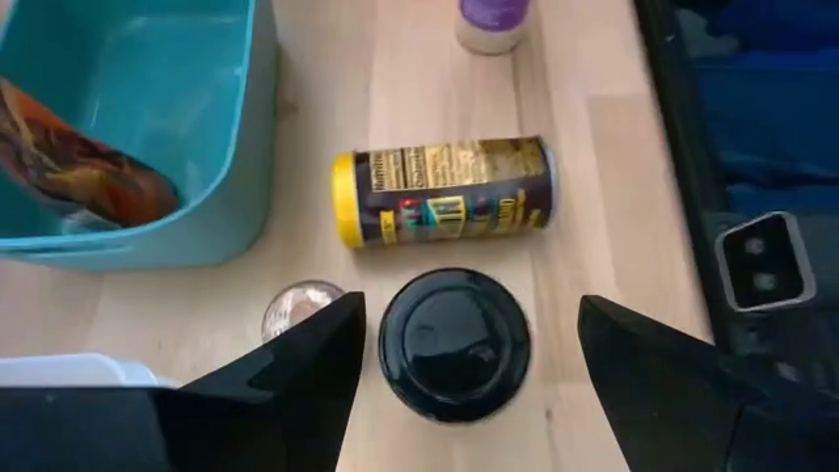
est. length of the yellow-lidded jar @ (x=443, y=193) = 10.4 cm
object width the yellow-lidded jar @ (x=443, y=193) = 4.7 cm
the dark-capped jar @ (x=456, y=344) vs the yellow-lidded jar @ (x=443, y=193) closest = The dark-capped jar
